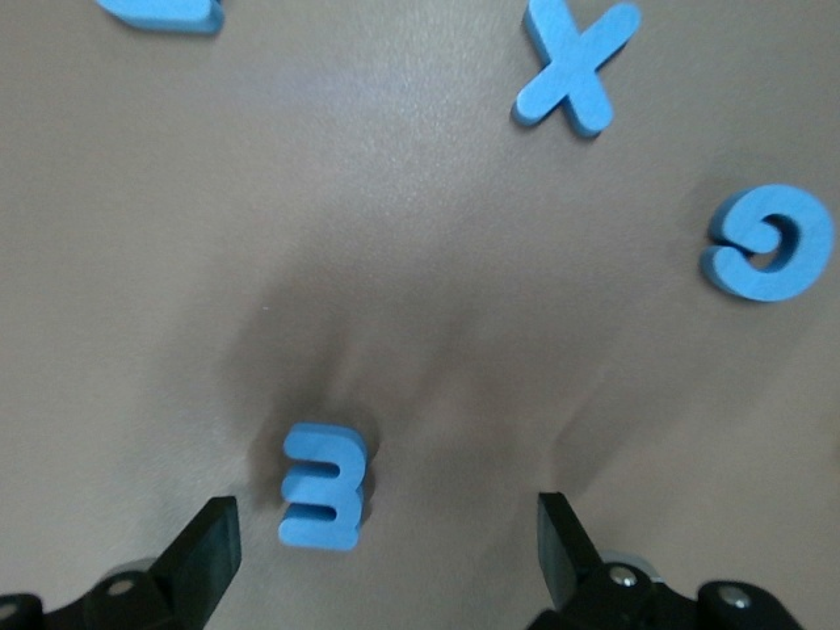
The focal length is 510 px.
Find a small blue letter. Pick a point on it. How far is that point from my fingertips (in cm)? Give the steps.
Where the fingertips would meet: at (389, 502), depth ≈ 16.4 cm
Small blue letter: at (763, 219), depth ≈ 14.0 cm
Forward = object depth - fingertip depth = 14.0 - 16.4 = -2.4 cm
Right of the fingertips ≈ 10.6 cm
Down from the fingertips ≈ -8.7 cm
Distance = √(forward² + right² + down²) = √((-2.4)² + 10.6² + (-8.7)²) = 13.9 cm
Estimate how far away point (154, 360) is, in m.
0.149
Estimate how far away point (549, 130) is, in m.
0.139
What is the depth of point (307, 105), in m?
0.137
